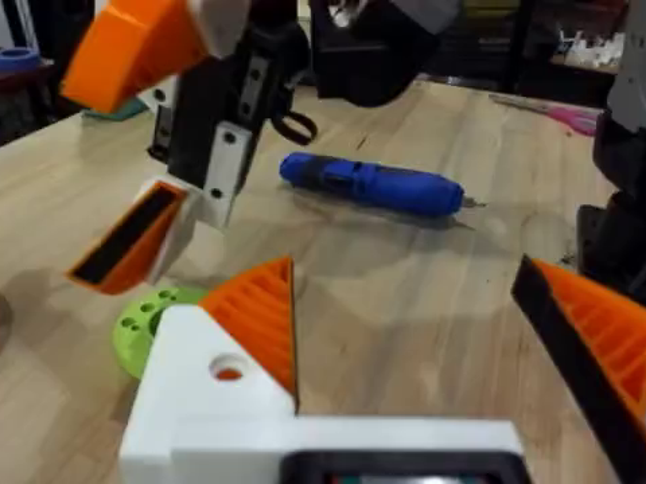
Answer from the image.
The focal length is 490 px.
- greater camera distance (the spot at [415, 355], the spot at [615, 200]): the spot at [615, 200]
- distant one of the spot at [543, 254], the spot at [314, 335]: the spot at [543, 254]
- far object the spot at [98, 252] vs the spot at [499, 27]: the spot at [499, 27]
